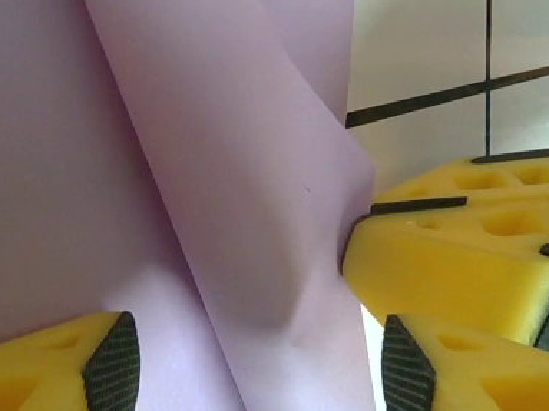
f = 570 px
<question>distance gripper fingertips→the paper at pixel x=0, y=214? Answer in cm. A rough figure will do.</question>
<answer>The gap is 5 centimeters.</answer>
